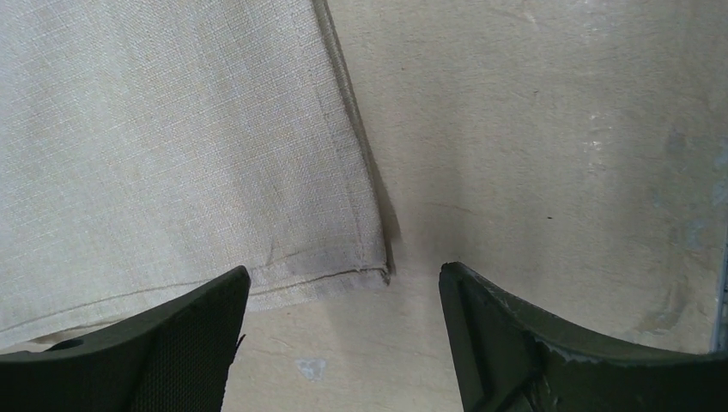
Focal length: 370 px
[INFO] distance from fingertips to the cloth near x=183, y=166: 4 inches.
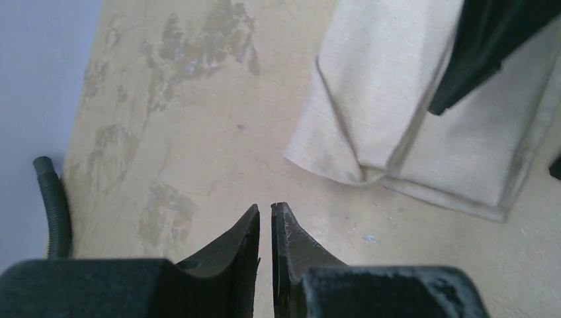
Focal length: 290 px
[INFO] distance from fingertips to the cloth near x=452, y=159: 5 inches.
